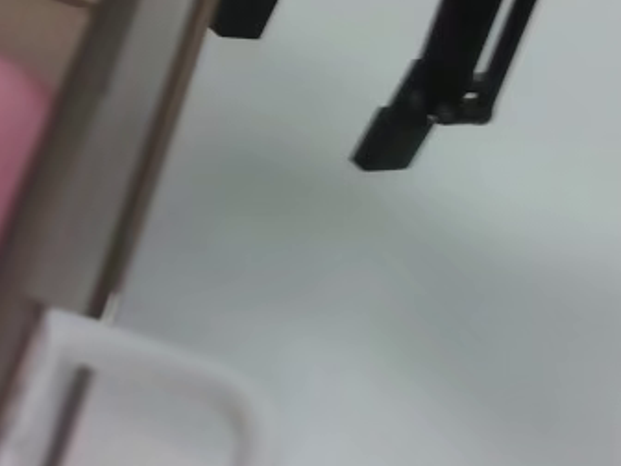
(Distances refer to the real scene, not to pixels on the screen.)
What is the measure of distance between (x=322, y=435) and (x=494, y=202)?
0.379ft

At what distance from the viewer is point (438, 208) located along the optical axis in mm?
445

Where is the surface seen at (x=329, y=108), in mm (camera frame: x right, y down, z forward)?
(8, -49, 448)

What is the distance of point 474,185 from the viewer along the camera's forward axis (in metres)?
0.450

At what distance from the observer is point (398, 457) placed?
0.417 meters

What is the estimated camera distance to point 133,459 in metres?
0.401

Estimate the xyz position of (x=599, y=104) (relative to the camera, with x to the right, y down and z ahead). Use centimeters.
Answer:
(11.7, -5.2, 46.8)

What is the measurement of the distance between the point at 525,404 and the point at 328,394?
2.97 inches

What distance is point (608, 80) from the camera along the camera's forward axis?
0.471 m

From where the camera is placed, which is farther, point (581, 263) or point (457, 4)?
point (581, 263)

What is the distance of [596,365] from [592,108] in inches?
4.12

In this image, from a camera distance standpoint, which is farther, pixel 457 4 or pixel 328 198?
pixel 328 198

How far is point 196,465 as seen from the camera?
0.405 m

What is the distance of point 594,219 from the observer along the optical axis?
45.6 cm

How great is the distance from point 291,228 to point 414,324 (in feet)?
0.195

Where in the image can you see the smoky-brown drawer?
[93, 102]

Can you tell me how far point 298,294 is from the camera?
426 millimetres
